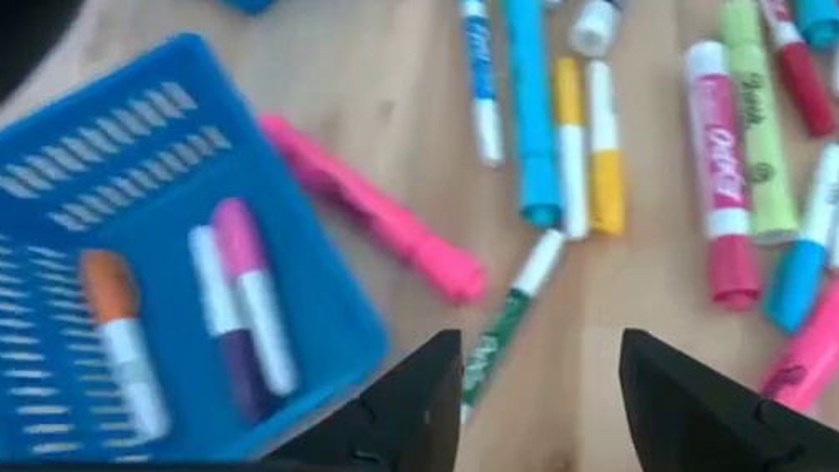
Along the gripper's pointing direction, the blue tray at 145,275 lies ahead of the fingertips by 4.6in.
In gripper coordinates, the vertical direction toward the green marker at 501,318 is down.
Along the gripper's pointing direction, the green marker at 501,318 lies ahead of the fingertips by 3.6in.
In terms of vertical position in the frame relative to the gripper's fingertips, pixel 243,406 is further down.
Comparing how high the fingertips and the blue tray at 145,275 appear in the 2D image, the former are lower.
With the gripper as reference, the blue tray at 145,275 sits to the left.
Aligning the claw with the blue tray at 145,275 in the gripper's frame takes 6.3in to the left and 1.1in down.
